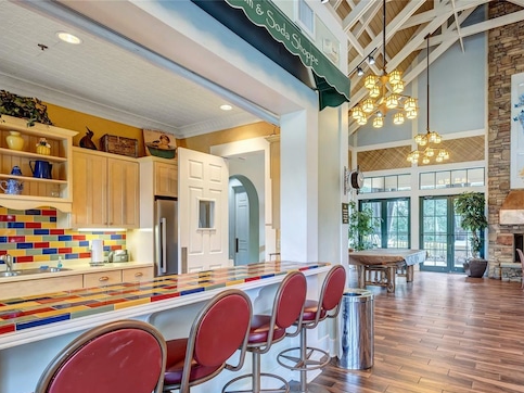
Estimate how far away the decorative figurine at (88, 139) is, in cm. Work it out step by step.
Edge pixels: (87, 126), (87, 149)
Physical size ≈ 27.1 cm
Size in pixels = 149 − 126 = 23 px
Focal length ≈ 320 px
Depth = focal length × physical size ÷ size in pixels = 320 × 27.1 ÷ 23 = 377.0 cm
